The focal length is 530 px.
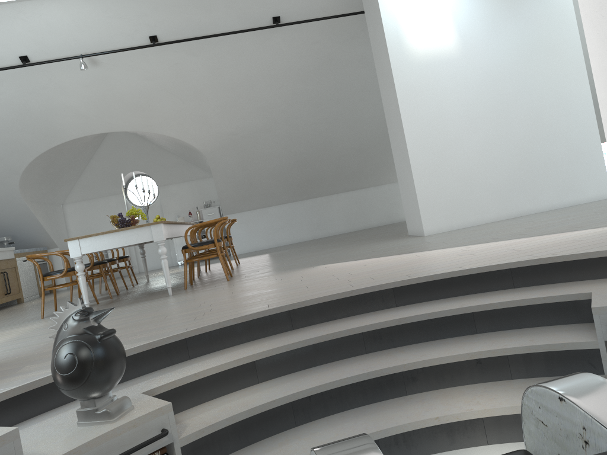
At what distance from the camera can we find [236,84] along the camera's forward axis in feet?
29.3

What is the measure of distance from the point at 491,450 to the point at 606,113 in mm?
2854

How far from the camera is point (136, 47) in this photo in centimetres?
784

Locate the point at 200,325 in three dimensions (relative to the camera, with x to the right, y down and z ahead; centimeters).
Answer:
(-66, 73, 335)

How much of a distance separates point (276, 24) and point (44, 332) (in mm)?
5574

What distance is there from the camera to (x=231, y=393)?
298 cm

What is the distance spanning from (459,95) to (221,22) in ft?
12.2

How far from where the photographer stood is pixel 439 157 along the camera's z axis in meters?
6.88

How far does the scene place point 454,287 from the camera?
354 centimetres

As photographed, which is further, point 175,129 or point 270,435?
point 175,129

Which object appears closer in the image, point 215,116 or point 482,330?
point 482,330

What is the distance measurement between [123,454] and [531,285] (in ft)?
8.51

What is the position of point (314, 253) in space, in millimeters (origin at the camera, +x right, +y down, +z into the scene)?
(157, 602, 7509)

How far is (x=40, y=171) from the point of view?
32.5ft

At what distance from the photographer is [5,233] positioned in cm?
1056

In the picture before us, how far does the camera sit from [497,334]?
310 centimetres

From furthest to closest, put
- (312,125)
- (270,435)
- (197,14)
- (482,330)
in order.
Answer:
(312,125), (197,14), (482,330), (270,435)

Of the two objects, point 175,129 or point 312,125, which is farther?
point 312,125

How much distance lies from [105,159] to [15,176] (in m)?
2.15

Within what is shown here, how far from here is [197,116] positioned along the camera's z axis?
930 cm

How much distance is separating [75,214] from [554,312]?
11.2 metres

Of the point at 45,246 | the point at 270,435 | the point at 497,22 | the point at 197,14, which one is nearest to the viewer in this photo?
the point at 270,435

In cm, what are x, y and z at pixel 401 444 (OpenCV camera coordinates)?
(47, 112, 253)
